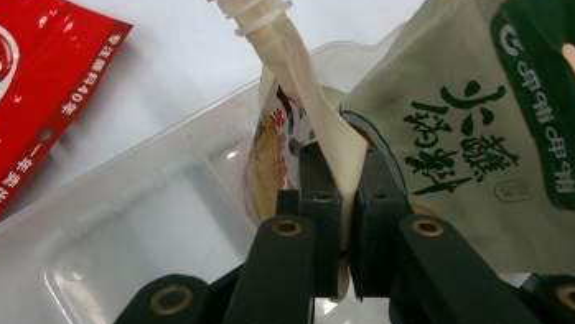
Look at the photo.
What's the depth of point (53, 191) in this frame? 0.204m
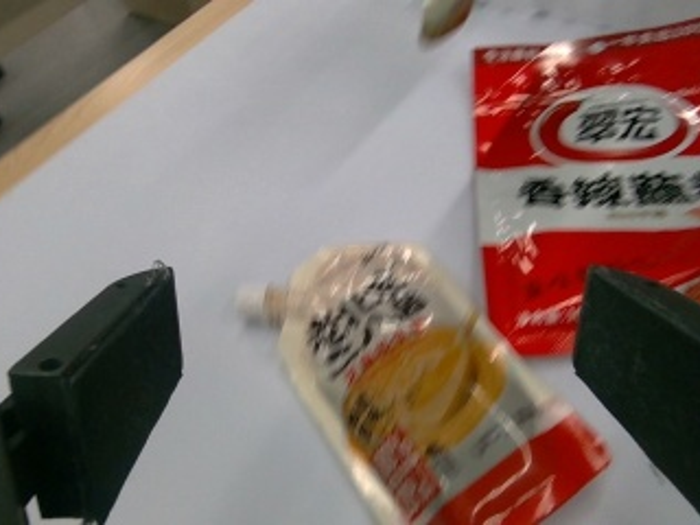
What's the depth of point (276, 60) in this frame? 0.401m
